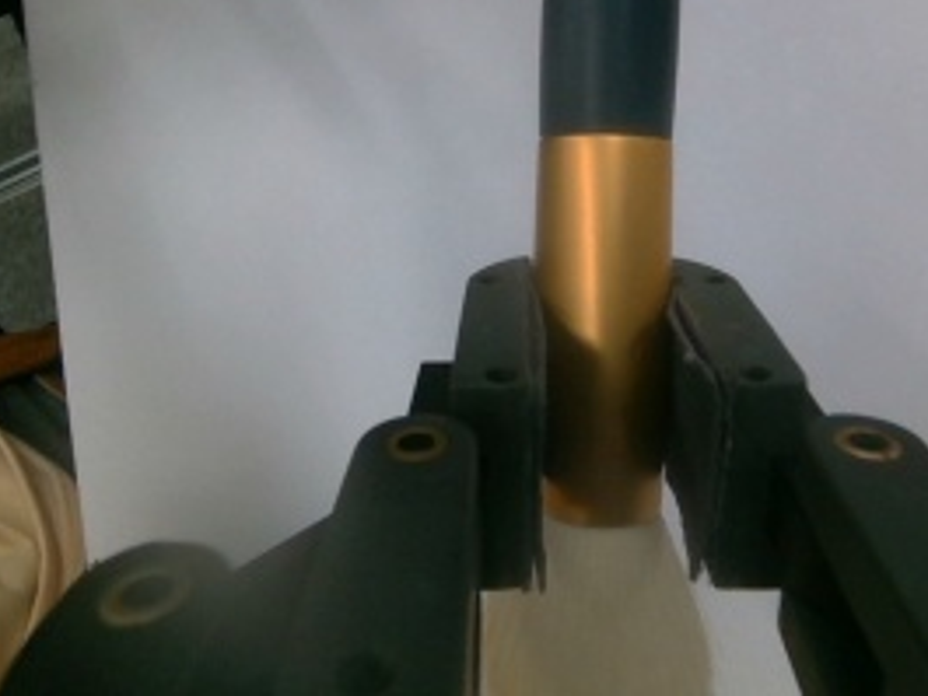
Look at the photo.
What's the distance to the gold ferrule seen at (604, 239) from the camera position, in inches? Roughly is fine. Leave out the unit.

3

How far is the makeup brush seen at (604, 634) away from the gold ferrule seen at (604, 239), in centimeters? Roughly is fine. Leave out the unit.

10

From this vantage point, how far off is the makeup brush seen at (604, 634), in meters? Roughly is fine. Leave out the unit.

0.15

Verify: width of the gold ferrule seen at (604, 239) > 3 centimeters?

no

